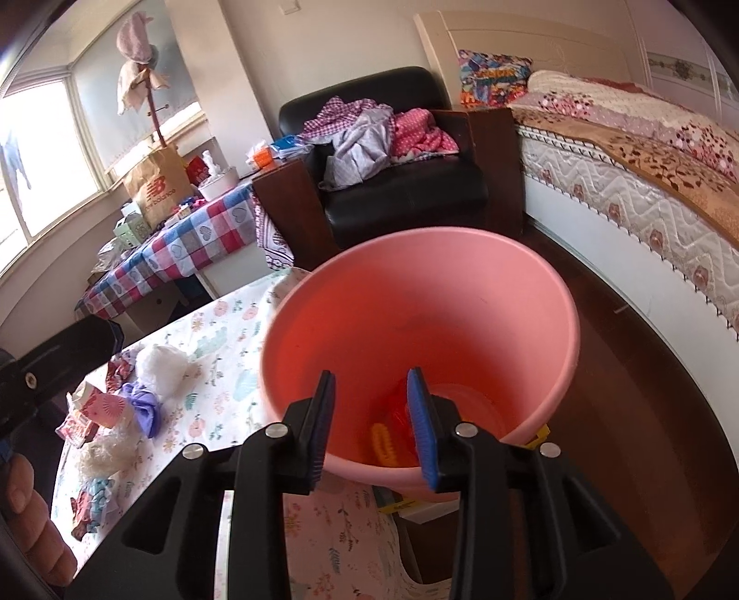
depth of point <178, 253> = 88.3 centimeters.
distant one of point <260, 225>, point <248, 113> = Point <248, 113>.
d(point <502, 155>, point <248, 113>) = 119.7 centimeters.
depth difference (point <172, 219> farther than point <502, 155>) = 12.3 centimeters.
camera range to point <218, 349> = 28.3 centimeters.
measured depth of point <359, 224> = 88.1 centimeters.
